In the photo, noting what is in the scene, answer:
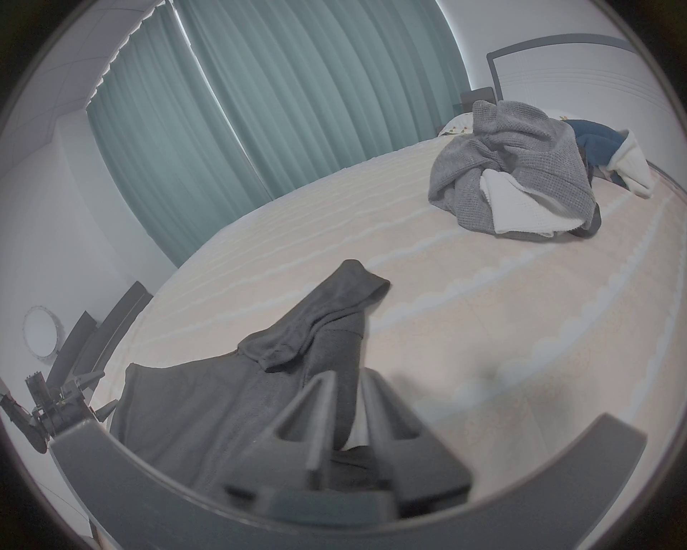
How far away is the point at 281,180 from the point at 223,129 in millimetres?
611

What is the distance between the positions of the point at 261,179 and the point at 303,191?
723mm

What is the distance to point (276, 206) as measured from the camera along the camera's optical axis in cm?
80.0

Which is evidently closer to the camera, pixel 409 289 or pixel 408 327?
pixel 408 327

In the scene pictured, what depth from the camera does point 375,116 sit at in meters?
0.98

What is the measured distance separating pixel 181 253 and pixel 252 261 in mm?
2192

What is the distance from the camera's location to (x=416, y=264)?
0.581ft

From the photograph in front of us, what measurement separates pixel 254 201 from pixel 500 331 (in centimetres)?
165.6

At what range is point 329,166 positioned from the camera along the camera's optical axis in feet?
3.98

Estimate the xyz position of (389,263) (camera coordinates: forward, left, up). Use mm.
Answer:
(194, -50, 13)

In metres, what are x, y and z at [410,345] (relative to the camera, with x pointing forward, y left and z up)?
(0.121, -0.047, -0.049)

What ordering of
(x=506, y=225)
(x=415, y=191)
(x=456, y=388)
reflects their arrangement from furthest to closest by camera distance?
(x=415, y=191) → (x=506, y=225) → (x=456, y=388)

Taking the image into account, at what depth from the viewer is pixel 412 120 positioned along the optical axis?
0.99m

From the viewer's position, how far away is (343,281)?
15.3 centimetres

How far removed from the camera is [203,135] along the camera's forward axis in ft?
3.25

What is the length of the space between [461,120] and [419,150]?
13.15 inches

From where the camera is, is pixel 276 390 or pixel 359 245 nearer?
pixel 276 390

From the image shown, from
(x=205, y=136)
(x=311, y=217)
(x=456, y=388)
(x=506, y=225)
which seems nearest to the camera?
(x=456, y=388)

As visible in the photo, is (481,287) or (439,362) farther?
(481,287)

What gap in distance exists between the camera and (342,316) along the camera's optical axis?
0.13m

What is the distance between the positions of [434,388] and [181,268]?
1.17 meters

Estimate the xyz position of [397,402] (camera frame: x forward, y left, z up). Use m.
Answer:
(0.063, -0.022, -0.050)

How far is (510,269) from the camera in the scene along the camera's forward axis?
12.5 centimetres
